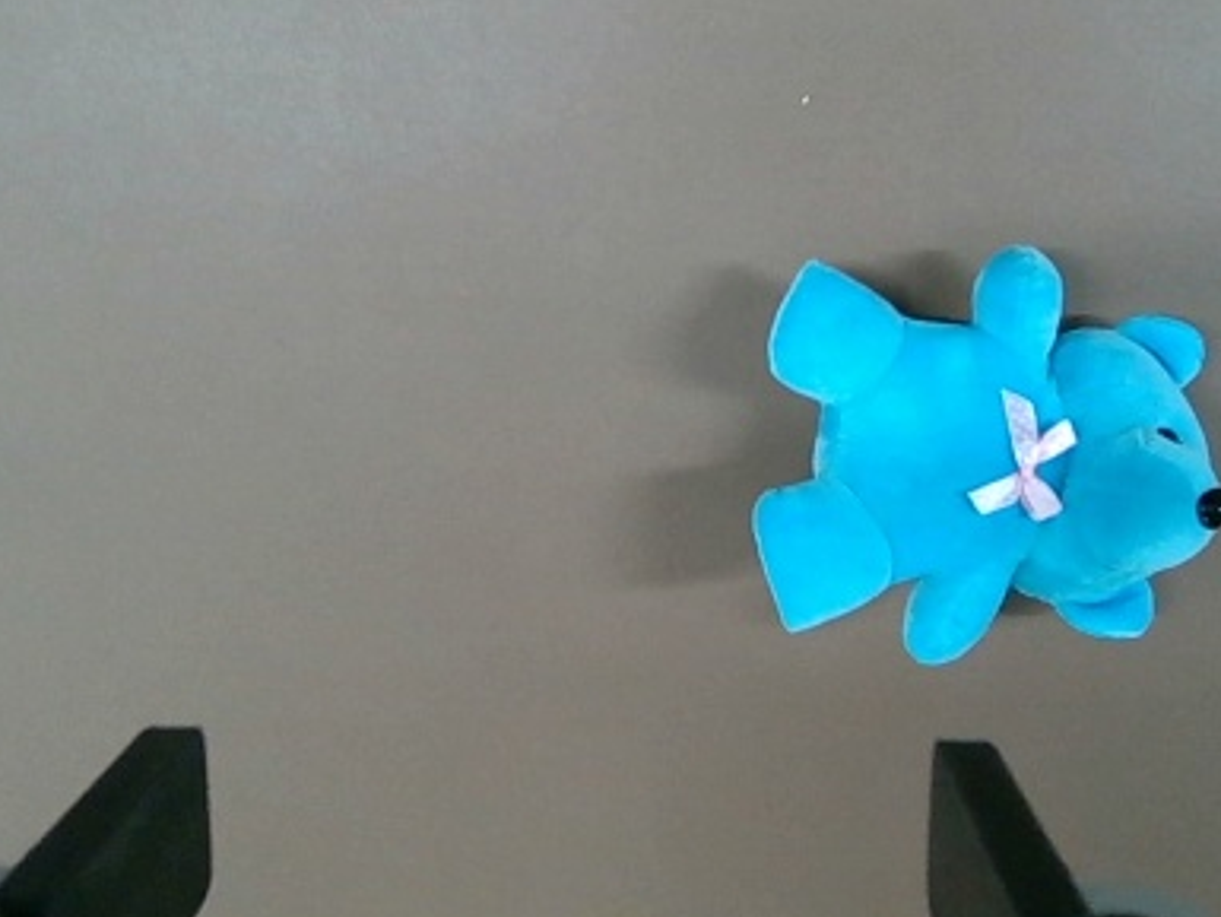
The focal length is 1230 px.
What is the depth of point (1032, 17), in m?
0.519
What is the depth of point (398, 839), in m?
0.598
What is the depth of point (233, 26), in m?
0.531
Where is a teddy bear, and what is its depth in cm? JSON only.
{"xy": [1013, 448], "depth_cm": 51.1}
